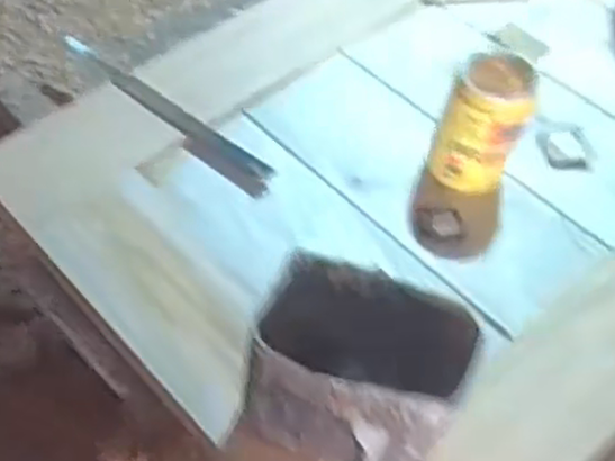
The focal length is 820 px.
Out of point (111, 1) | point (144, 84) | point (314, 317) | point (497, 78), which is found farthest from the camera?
point (111, 1)

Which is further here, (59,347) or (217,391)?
(59,347)

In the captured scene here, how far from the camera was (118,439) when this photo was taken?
4.819 ft

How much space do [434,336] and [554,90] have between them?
501 mm

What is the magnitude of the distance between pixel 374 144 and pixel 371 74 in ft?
0.395

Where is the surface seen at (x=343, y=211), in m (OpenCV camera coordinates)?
(0.039, -0.020, 0.946)

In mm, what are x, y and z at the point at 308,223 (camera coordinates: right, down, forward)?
(0, -8, 936)

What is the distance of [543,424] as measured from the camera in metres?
0.844

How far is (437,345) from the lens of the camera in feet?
2.545

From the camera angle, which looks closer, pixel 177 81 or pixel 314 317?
pixel 314 317

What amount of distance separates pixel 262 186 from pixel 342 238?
11.2 cm

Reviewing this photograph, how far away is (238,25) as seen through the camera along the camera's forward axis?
1.174m

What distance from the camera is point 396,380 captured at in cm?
78.3

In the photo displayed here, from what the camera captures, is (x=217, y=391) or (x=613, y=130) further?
(x=613, y=130)

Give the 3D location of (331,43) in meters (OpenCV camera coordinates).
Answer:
(0.029, -0.251, 1.141)

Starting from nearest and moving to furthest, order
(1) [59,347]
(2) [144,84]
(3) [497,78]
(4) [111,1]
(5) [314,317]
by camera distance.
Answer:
(5) [314,317]
(3) [497,78]
(2) [144,84]
(4) [111,1]
(1) [59,347]

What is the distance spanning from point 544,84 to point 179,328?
61.2 centimetres

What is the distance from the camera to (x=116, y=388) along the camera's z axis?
1.526m

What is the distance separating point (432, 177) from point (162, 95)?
34.8cm

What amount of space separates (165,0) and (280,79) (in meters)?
0.256

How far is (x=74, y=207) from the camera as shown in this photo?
90.1 centimetres

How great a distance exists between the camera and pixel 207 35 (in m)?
1.158

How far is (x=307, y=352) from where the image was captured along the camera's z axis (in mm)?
779
